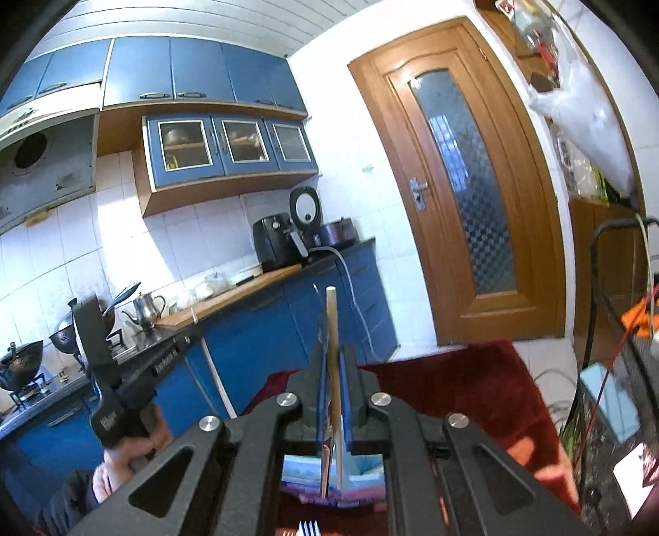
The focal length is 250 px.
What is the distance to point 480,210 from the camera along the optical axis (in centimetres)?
111.0

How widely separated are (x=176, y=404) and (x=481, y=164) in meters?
1.644

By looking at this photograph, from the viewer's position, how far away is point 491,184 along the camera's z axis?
1.022m

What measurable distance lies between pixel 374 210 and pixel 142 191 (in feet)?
4.296

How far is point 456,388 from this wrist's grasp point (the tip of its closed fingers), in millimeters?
349

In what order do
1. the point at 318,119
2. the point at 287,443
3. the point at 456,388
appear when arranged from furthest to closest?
the point at 318,119, the point at 456,388, the point at 287,443

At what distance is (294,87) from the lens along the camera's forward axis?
53.83 inches

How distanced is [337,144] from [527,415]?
5.417 ft

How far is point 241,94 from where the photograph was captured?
1041mm

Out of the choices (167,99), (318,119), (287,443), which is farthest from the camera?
(318,119)

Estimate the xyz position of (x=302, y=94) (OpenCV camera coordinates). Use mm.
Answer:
(-202, -1369, 1422)

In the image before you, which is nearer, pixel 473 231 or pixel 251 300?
pixel 251 300

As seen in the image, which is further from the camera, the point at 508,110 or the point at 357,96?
the point at 357,96

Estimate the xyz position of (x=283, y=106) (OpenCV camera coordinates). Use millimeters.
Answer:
(-296, -1124, 1274)

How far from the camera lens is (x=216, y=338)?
76.5 centimetres

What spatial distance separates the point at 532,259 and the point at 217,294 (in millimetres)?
1573

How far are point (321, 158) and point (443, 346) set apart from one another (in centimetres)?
148.4

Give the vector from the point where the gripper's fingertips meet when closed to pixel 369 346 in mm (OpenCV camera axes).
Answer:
(226, 319, 1311)

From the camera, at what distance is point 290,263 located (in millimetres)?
1280

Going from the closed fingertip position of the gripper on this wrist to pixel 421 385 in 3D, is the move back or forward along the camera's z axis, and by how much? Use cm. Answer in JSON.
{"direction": "forward", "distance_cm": 28.7}

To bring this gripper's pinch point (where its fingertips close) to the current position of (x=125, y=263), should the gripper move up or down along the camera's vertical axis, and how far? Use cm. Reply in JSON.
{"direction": "up", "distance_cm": 14.4}

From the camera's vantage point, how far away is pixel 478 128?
0.934 metres

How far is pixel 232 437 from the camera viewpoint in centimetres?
6.6

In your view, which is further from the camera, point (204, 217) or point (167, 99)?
point (204, 217)

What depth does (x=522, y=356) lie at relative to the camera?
1057 millimetres

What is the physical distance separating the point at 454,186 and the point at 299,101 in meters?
1.170

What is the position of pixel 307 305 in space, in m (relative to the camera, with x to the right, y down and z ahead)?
(-0.098, 0.086, 1.104)
